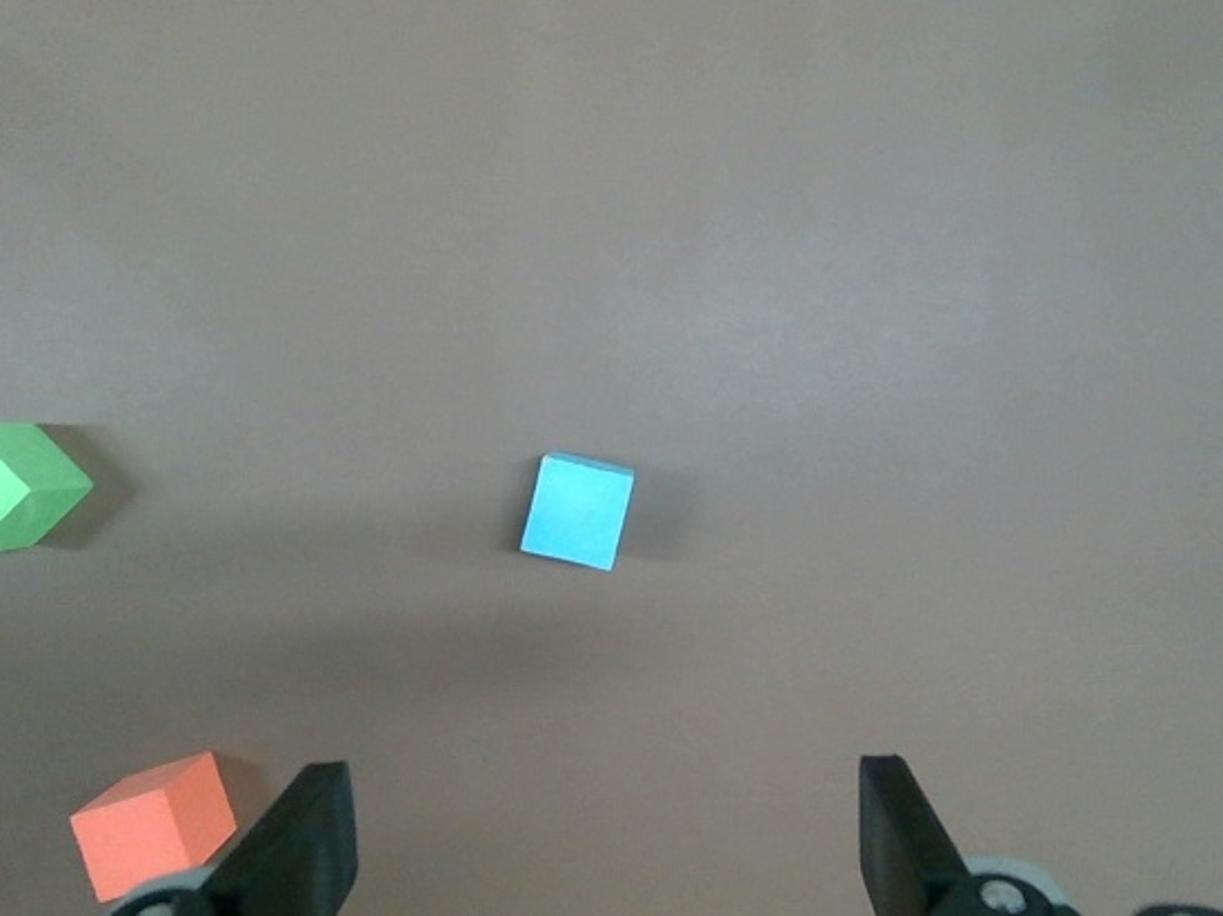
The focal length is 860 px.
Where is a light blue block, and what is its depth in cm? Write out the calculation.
Pixel: (583, 496)
Edge pixels: (566, 559), (589, 462)
Size in pixels = √((589 − 566)² + (559 − 462)²) = 100 px
Actual size ≈ 6.2 cm
Depth = focal length × actual size ÷ size in pixels = 860 × 6.2 ÷ 100 = 53.3 cm
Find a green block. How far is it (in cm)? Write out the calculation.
Pixel: (16, 485)
Edge pixels: (21, 423), (21, 548)
Size in pixels = 548 − 423 = 125 px
Actual size ≈ 8.2 cm
Depth = focal length × actual size ÷ size in pixels = 860 × 8.2 ÷ 125 = 56.4 cm
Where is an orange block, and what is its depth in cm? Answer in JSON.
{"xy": [163, 819], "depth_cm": 53.5}
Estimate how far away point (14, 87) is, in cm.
57.1
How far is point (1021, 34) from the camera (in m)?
0.580
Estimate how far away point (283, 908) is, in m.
0.121
